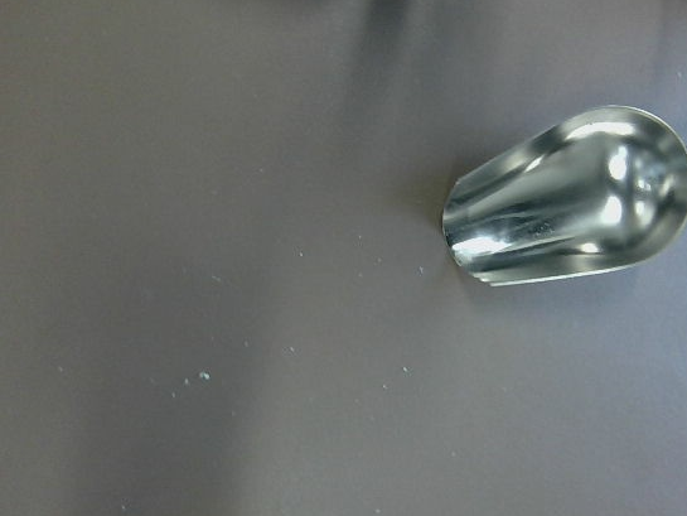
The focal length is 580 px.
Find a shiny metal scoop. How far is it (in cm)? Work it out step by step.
Position in the image: (589, 198)
Endpoints: (593, 109), (662, 247)
Span in the image = √((662 − 593)² + (247 − 109)²) = 154 px
Physical span ≈ 9.3 cm
Depth = focal length × physical span / span in the image = 580 × 9.3 / 154 = 35.0 cm
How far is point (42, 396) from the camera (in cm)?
32.8
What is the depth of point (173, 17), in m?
0.352
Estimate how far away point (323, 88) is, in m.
0.363
